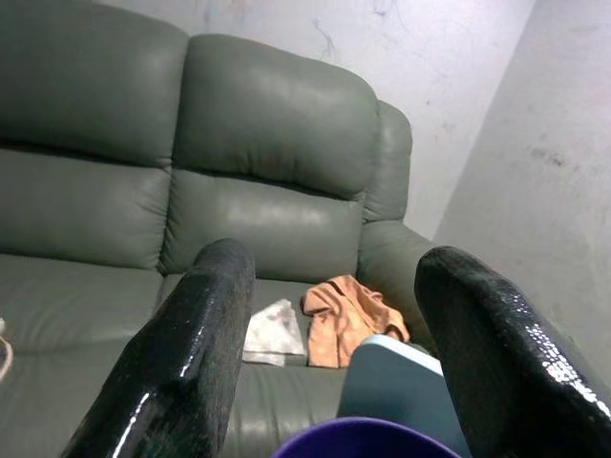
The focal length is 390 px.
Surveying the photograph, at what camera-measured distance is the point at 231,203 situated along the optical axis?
3.138 ft

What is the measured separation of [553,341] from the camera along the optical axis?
0.198ft

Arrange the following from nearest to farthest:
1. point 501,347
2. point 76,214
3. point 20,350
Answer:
point 501,347 < point 20,350 < point 76,214

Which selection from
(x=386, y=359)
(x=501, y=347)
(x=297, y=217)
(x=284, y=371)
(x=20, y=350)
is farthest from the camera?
(x=297, y=217)

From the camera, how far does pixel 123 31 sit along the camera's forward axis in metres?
0.874

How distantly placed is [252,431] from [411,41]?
1229mm

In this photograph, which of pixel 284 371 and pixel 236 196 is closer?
pixel 284 371

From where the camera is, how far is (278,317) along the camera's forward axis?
0.834m

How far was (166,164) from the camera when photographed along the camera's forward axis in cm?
93.9

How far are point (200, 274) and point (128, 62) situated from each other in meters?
0.951

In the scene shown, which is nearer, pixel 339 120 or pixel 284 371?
pixel 284 371

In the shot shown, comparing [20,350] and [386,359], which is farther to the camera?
[20,350]

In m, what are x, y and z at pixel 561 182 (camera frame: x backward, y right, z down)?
(-1.138, 0.745, -0.131)

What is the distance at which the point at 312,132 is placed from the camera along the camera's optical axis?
3.216ft

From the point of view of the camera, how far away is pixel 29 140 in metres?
0.849

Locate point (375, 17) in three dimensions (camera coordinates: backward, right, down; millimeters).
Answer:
(-1215, 208, -661)

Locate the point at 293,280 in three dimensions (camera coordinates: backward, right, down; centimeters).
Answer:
(-100.1, -4.2, 13.7)

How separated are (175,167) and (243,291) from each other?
3.059ft

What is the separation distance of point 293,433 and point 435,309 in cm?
57.9

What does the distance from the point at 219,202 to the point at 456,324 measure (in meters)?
0.908

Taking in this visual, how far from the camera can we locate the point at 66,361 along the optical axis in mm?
590

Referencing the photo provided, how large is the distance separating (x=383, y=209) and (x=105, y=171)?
0.737 m

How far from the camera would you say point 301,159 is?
99.1cm
